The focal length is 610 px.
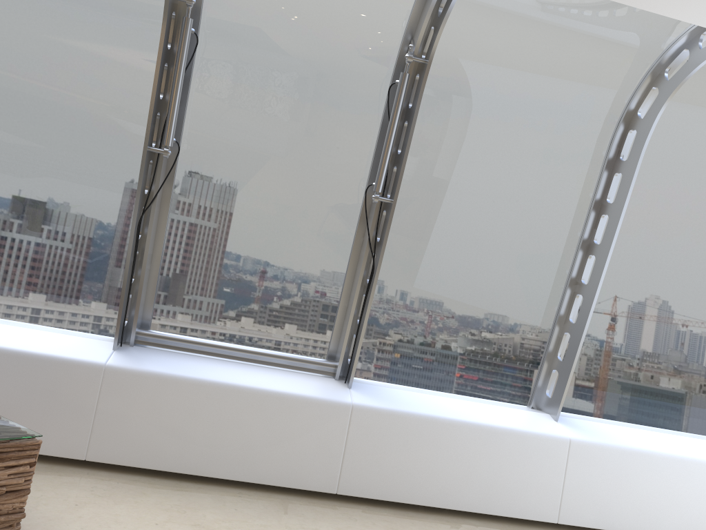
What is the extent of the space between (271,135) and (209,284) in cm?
109

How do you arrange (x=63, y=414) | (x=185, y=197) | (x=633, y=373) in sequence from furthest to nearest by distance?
(x=633, y=373) → (x=185, y=197) → (x=63, y=414)

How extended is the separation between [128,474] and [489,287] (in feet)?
8.84

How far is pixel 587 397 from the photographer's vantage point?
15.5ft

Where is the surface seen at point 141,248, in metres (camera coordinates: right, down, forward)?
(-1.39, -0.11, 4.03)

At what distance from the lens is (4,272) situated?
13.1 ft

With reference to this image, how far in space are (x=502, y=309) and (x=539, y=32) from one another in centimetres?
190

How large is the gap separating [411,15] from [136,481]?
3.24m

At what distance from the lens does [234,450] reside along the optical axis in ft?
12.4

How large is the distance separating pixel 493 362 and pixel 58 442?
297 centimetres

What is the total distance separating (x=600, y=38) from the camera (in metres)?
3.82

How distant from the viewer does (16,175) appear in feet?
12.7

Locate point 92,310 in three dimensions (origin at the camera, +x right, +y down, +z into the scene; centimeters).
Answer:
(-176, 30, 413)

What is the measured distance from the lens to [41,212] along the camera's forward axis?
3941 millimetres

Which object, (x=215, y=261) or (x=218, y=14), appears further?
(x=215, y=261)

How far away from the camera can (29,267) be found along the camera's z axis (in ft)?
13.2

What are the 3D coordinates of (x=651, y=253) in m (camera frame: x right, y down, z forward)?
(2.20, -0.08, 4.51)

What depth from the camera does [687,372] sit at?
4.79 meters

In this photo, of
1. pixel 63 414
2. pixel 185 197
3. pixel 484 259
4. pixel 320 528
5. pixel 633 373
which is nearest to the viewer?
pixel 320 528

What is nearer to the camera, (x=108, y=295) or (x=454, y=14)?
(x=454, y=14)

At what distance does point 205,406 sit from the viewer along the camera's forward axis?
3.77 m

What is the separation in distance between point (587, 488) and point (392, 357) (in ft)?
5.24

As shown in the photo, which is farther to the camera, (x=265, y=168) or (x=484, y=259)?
(x=484, y=259)
